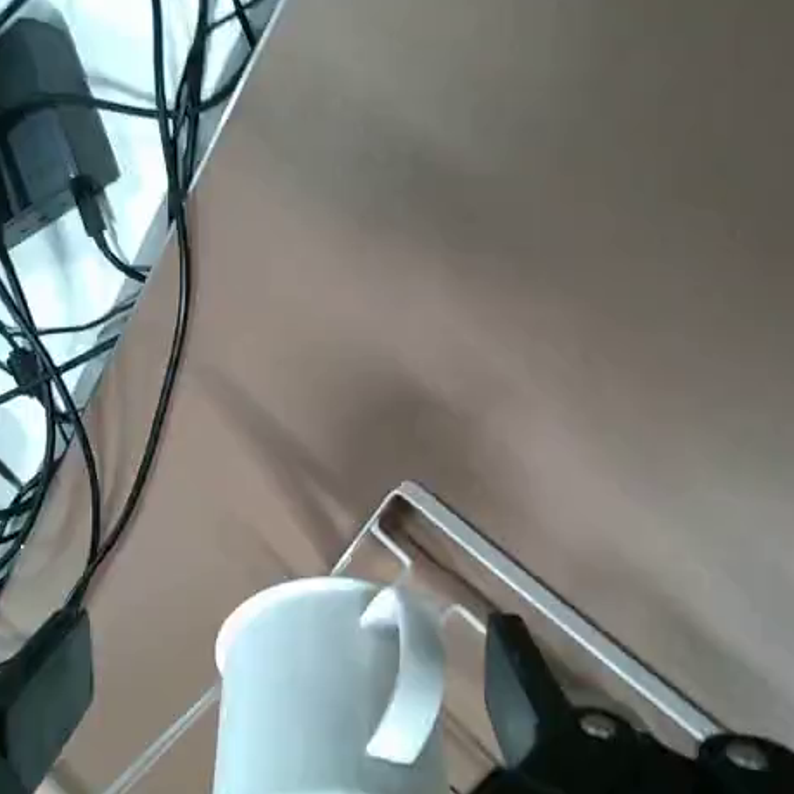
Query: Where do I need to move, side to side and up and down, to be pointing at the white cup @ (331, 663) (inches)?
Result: right by 0 / down by 1
